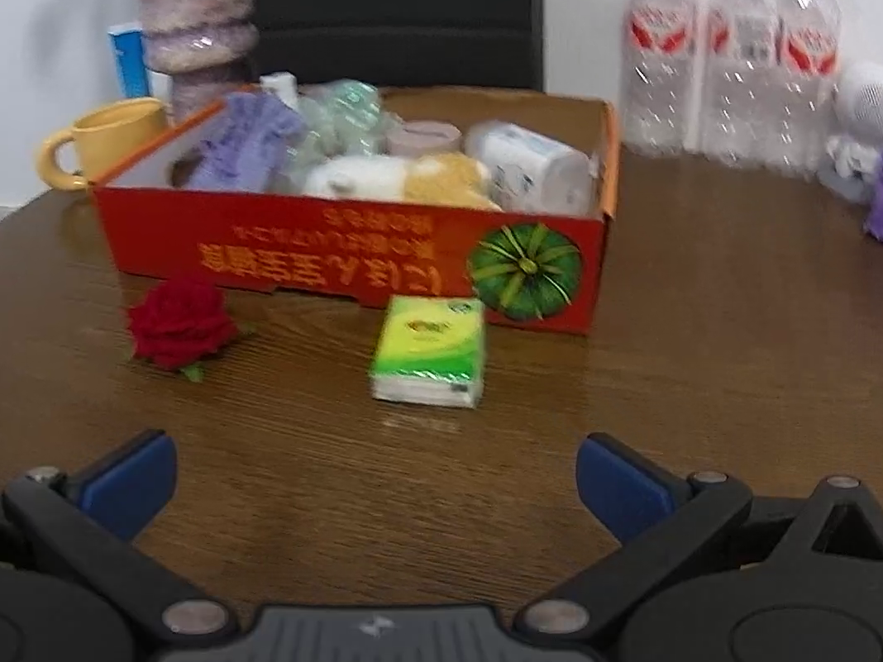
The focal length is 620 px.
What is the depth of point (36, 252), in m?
0.47
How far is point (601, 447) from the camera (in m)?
0.12
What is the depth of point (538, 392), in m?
0.29
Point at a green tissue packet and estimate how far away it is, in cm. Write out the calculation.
Position in the image: (430, 338)
Endpoints: (375, 347), (485, 354)
Size in pixels = √((485 - 375)² + (354 - 347)²) = 110 px
Physical size ≈ 5.2 cm
Distance = focal length · physical size / size in pixels = 620 · 5.2 / 110 = 29.3 cm
